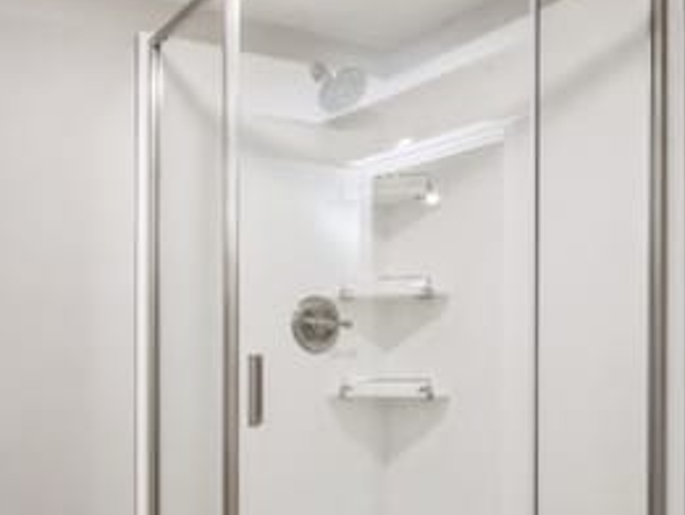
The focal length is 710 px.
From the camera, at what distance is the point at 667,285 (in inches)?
80.2

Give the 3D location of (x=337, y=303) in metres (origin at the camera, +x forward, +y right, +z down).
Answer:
(2.24, -0.04, 0.15)

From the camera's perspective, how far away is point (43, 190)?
6.55 ft

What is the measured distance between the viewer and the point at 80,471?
1964mm

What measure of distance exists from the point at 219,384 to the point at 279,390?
0.24 m

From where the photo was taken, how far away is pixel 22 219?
1.94 m

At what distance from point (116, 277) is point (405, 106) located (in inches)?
40.0

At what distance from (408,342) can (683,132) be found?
34.1 inches

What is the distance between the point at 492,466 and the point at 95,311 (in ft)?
4.14

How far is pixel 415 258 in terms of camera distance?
237cm

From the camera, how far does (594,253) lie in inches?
82.7

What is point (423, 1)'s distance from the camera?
7.30 ft

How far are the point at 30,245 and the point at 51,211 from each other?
124mm

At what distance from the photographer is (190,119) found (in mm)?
2108

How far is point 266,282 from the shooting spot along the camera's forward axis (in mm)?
2015

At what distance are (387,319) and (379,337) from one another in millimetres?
62

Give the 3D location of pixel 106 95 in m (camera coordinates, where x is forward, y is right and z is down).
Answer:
(2.17, -0.74, -0.50)

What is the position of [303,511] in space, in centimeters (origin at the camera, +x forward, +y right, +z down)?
(215, -13, 78)
